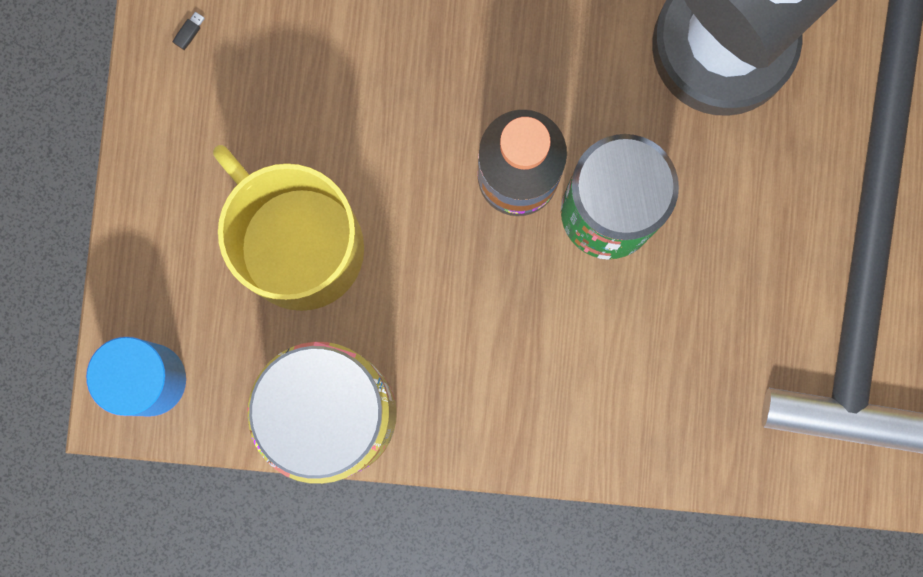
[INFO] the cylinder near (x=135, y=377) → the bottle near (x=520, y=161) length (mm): 280
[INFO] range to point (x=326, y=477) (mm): 967
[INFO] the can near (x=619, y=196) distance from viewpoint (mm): 980
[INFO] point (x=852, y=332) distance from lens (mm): 1072
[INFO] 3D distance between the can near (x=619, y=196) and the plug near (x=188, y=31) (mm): 335
